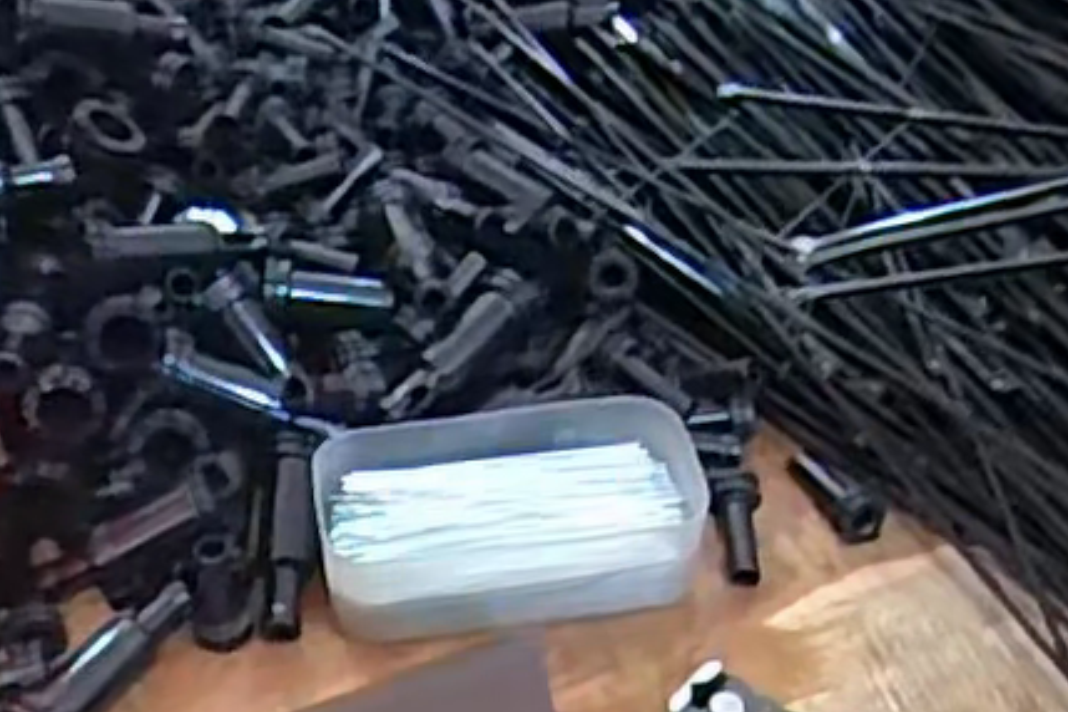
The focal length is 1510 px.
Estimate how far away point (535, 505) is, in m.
0.462
